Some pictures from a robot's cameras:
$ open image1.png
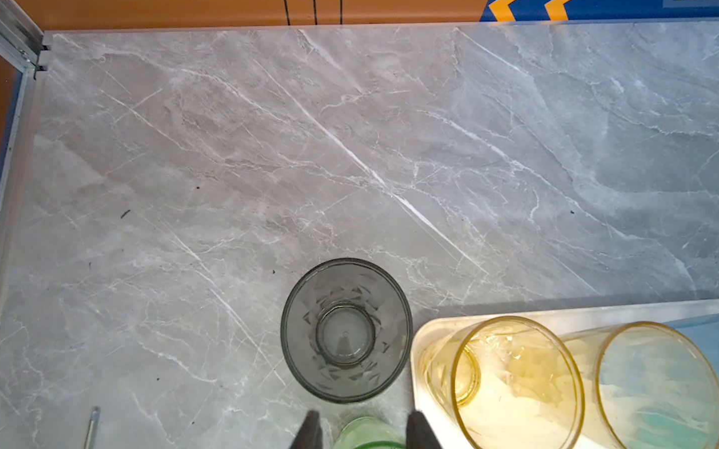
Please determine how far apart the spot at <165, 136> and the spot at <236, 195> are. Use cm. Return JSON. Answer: {"answer_cm": 11.0}
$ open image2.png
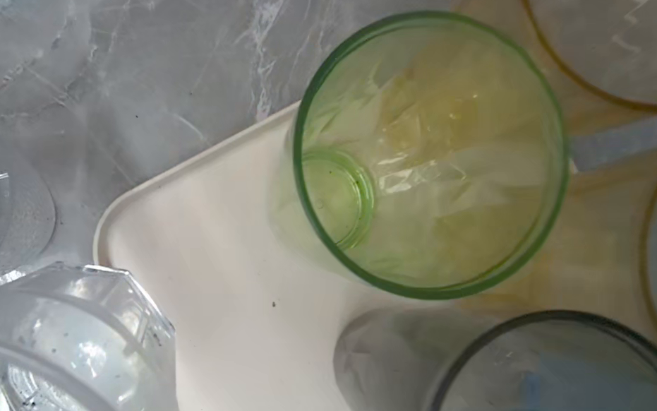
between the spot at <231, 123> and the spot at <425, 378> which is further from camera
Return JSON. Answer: {"answer": "spot at <231, 123>"}
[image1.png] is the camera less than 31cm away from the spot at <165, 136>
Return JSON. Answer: {"answer": false}
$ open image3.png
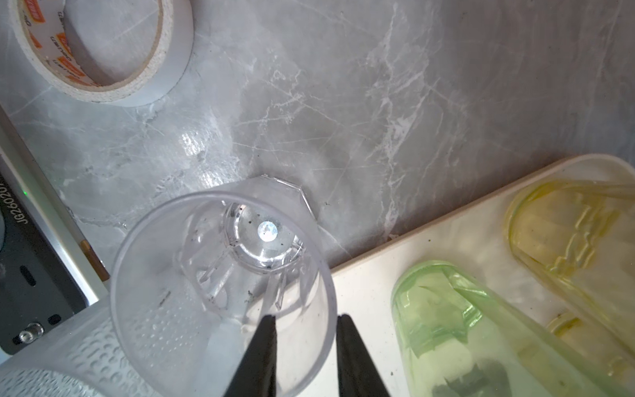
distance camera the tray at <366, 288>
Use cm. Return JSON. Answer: {"answer_cm": 19.1}
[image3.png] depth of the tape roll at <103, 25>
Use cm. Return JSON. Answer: {"answer_cm": 15.6}
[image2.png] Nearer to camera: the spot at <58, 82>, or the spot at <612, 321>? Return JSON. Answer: {"answer": "spot at <612, 321>"}
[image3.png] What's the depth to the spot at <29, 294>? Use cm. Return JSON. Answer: {"answer_cm": 19.3}
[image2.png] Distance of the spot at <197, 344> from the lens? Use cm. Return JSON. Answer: {"answer_cm": 26.8}
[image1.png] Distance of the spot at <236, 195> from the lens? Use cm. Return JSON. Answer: {"answer_cm": 38.2}
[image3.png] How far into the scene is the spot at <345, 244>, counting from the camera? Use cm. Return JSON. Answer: {"answer_cm": 18.7}
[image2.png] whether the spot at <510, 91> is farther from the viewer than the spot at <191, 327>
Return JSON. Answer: {"answer": false}
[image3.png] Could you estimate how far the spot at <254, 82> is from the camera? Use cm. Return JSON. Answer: {"answer_cm": 16.3}
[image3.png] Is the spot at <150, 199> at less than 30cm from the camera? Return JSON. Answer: {"answer": true}
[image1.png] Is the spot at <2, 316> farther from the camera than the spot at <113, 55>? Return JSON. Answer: {"answer": false}
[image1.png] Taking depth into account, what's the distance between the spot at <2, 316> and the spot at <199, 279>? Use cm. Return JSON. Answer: {"answer_cm": 18.7}
